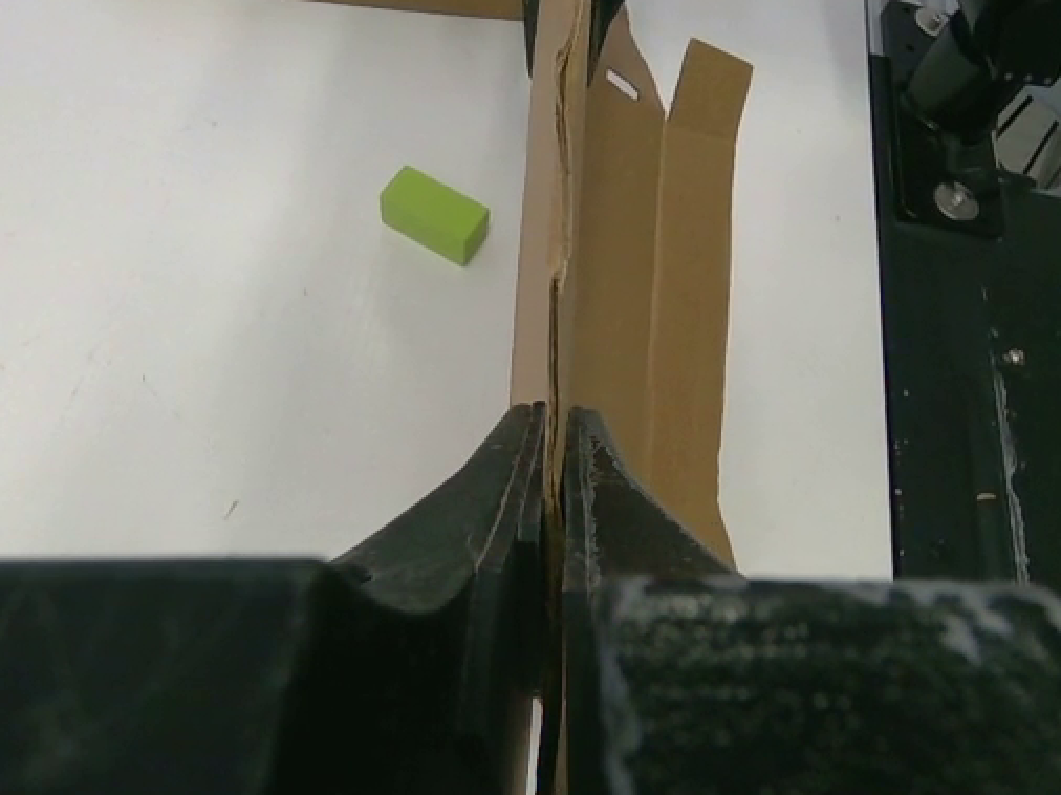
1. Length of the small green block at (435, 215)? Report lengths in cm.
~5.5 cm.
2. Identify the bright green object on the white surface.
It is a small rectangular block.
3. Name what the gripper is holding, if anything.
a piece of brown cardboard
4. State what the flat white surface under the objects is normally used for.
working or placing things on
5. Set the gripper width for the small green block at (435, 215): how wide is it? Report lengths in cm.
~3.3 cm.
